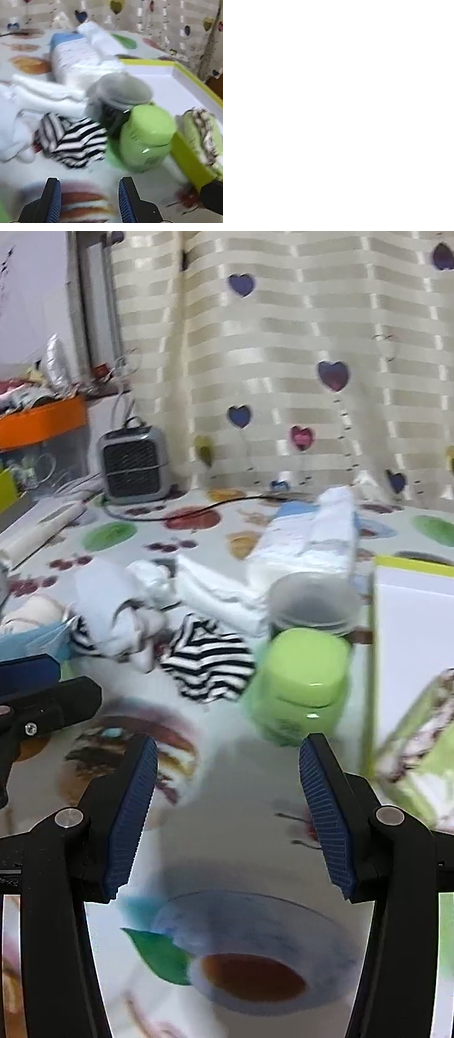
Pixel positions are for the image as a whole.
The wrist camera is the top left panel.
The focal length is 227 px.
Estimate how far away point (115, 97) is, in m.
0.253
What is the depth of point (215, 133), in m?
0.265
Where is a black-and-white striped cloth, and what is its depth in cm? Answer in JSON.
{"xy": [70, 141], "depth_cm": 23.0}
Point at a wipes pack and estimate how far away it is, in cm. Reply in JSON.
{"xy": [78, 56], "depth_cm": 30.0}
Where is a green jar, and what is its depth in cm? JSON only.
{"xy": [146, 141], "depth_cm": 22.2}
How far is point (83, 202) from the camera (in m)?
0.213
